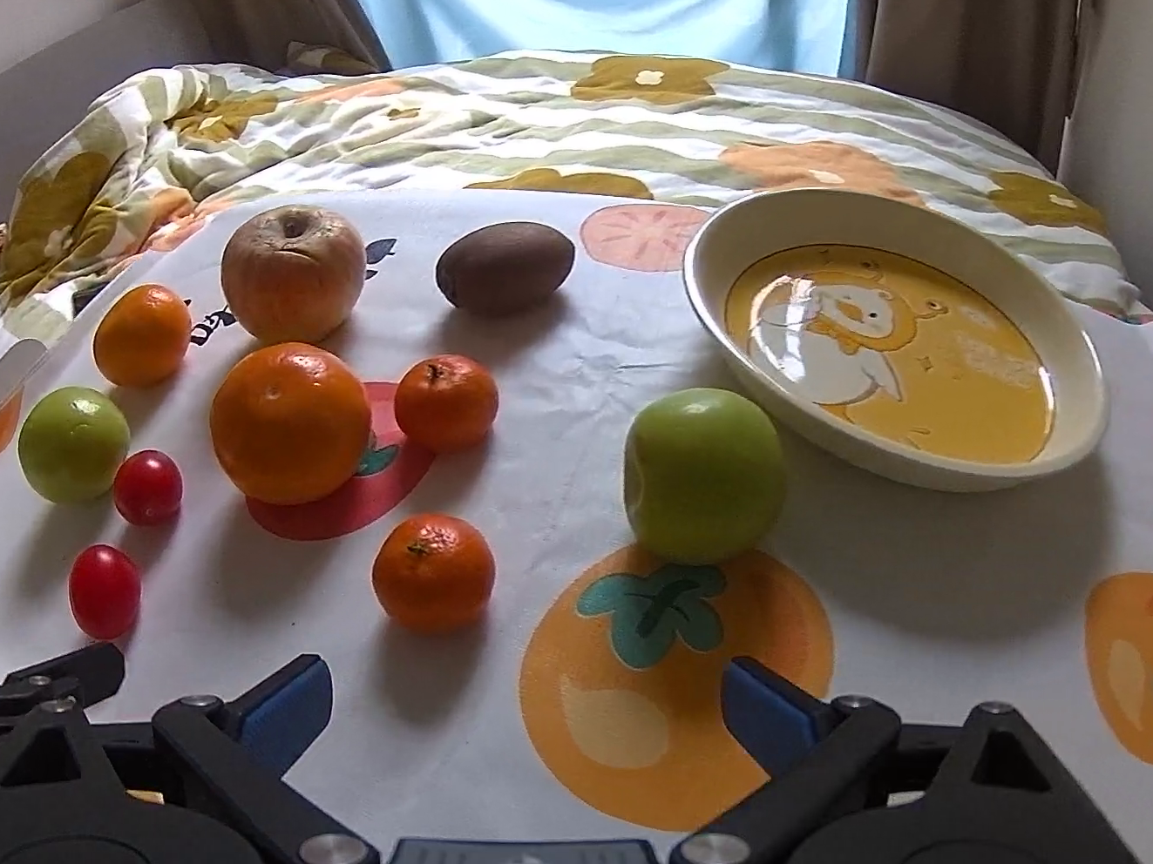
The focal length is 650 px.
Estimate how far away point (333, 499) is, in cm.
24.6
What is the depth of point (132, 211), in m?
0.86
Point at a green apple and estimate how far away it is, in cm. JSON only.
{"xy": [703, 475], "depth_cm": 18.1}
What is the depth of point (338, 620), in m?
0.21
